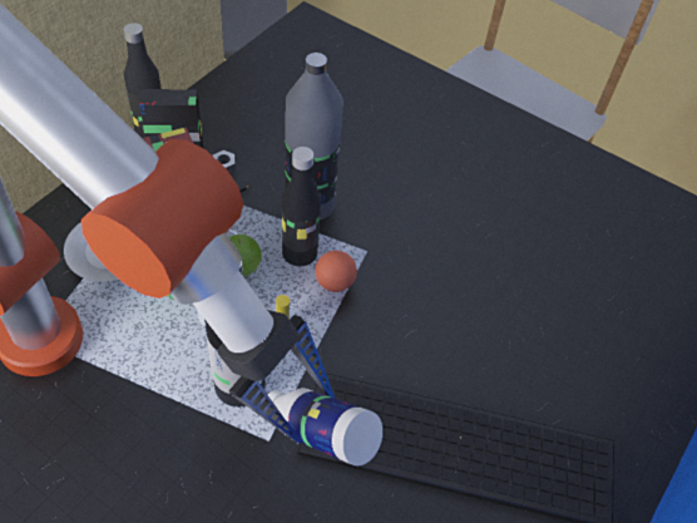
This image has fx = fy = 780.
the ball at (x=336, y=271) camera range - 121.3 cm
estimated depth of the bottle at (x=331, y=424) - 76.8 cm
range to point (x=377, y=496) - 106.5 cm
